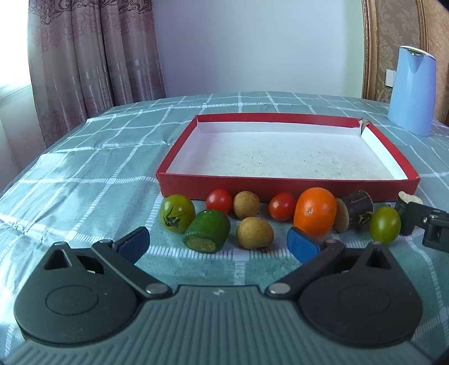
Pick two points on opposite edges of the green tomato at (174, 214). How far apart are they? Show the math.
Real size: about 3.3 cm
Endpoints: (165, 227), (187, 197)
Size in pixels = sqrt((187 - 165)^2 + (227 - 197)^2) = 37 px
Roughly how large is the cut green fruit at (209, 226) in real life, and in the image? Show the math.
Real size: about 3.8 cm
Endpoints: (197, 251), (218, 210)
Size in pixels = sqrt((218 - 197)^2 + (251 - 210)^2) = 46 px
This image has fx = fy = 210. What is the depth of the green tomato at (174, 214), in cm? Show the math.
Depth = focal length * real size / size in pixels = 210 * 3.3 / 37 = 18.7 cm
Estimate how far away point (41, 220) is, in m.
0.201
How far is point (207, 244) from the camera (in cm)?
15.9
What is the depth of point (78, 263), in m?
0.067
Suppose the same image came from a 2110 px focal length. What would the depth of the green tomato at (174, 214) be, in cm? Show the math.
Depth = focal length * real size / size in pixels = 2110 * 3.3 / 37 = 188.2 cm
